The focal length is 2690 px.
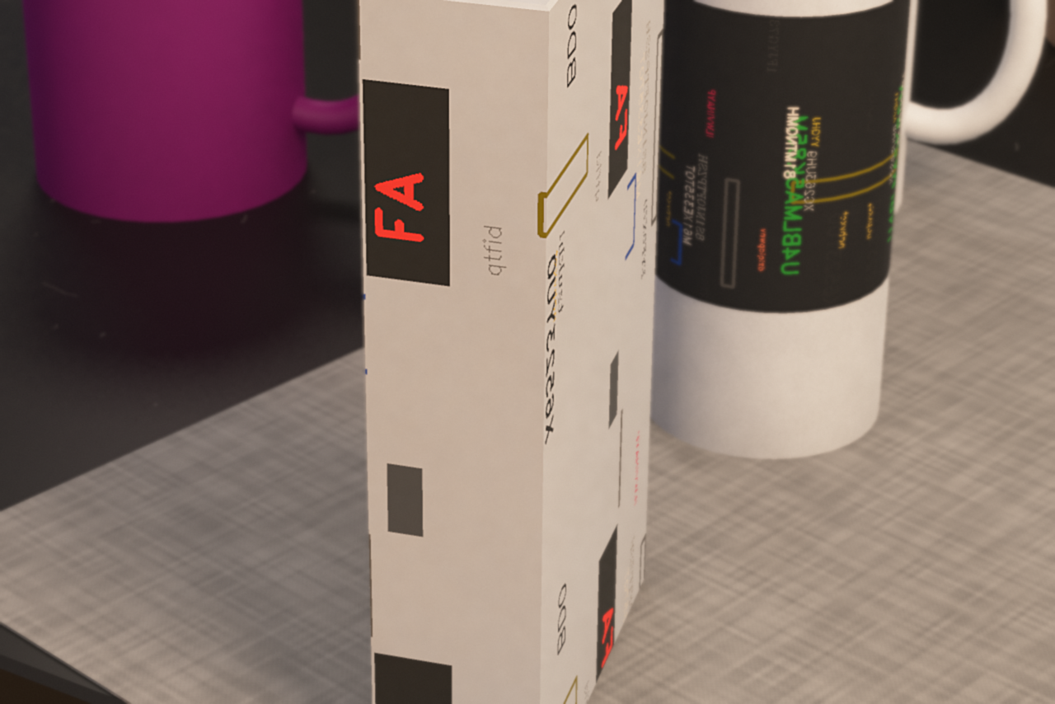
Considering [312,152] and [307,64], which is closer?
[312,152]

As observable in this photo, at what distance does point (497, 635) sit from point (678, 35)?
0.172m

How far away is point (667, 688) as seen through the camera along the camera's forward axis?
573 mm

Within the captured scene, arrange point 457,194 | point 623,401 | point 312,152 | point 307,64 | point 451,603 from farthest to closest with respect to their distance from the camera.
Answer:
point 307,64
point 312,152
point 623,401
point 451,603
point 457,194

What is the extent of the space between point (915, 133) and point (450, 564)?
1.039ft

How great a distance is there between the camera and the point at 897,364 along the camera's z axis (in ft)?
2.319

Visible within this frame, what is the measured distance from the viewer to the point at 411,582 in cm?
51.8

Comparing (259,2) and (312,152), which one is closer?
(259,2)

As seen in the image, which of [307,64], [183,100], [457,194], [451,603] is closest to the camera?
[457,194]

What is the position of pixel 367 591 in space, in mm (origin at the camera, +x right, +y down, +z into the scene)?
(-36, 54, 606)

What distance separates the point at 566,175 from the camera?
48.5cm

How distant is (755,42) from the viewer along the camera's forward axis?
61.3 cm

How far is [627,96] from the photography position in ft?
1.726

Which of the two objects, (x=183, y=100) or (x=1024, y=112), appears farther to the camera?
(x=1024, y=112)

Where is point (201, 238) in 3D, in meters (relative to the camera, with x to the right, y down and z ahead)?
(-0.094, -0.033, 0.775)

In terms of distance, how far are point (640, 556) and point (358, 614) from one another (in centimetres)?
6.5

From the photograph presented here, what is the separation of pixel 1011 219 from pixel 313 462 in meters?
0.244

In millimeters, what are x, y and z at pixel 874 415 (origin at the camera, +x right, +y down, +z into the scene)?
(87, 16, 677)

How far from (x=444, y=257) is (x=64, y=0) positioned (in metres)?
0.311

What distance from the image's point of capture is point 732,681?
0.576 meters

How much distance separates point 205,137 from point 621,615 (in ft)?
0.813

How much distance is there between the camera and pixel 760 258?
2.090 ft

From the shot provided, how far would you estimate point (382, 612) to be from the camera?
52.3 cm
